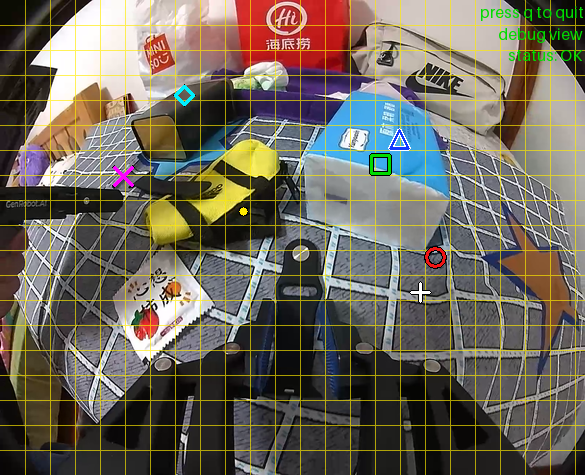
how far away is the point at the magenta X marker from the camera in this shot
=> 20cm
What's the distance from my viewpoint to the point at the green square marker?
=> 11cm
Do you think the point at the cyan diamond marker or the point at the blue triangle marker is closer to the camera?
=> the point at the blue triangle marker
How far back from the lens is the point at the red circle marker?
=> 14cm
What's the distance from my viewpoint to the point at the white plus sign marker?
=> 12cm
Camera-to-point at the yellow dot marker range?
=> 14cm
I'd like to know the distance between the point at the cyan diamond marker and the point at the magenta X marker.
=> 12cm
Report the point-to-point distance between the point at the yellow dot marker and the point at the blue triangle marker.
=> 11cm
